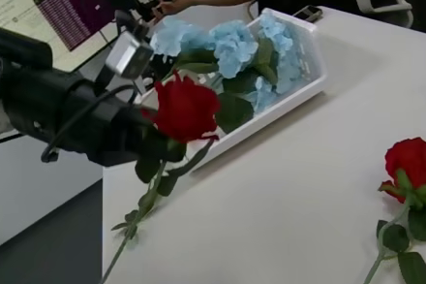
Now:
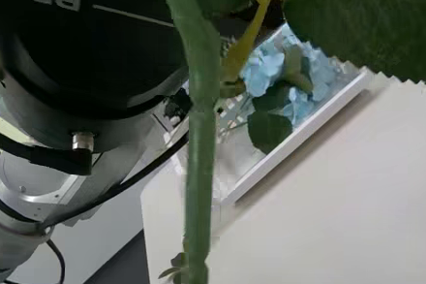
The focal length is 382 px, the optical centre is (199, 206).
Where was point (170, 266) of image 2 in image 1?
[124, 220]
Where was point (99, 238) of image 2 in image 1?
[53, 183]
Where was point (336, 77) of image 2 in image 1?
[300, 74]
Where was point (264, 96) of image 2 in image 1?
[234, 79]
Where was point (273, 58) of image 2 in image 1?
[248, 45]
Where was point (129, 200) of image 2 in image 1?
hidden
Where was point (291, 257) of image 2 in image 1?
[231, 228]
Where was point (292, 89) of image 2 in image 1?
[260, 78]
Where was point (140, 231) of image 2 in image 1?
[97, 182]
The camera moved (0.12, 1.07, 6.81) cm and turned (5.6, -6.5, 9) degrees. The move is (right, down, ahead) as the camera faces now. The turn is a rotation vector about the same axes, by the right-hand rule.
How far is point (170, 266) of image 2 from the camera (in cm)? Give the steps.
Same point in image 1: (124, 220)
Lens distortion: small
Without the rotation = (124, 220) rotated by (-5.6, 6.5, -9) degrees = (174, 265)
Parallax in x = 174 - 170 = 4 px, too small to triangulate
Depth by eye ≈ 71.9 cm
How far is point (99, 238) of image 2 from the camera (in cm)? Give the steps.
Same point in image 1: (53, 183)
Lens distortion: small
Without the rotation = (53, 183) rotated by (-5.6, 6.5, -9) degrees = (102, 239)
Parallax in x = 102 - 99 = 3 px, too small to triangulate
Depth by eye ≈ 275.8 cm
